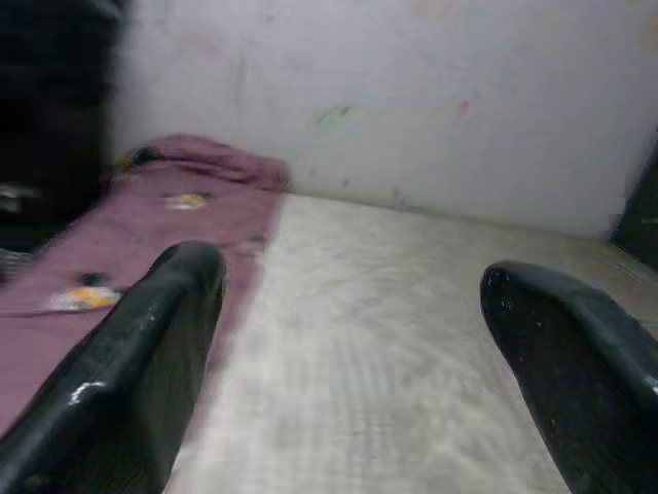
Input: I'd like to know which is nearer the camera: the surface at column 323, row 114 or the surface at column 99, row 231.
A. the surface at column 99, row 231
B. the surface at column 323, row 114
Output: A
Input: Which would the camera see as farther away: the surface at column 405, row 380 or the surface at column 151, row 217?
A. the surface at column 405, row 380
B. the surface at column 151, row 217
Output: B
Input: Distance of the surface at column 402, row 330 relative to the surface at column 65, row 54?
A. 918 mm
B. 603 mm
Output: A
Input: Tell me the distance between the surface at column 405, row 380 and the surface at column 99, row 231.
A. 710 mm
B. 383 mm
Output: A
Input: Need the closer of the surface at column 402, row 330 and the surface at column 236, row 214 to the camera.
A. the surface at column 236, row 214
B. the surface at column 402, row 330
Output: B
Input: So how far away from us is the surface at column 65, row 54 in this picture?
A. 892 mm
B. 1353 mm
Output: A
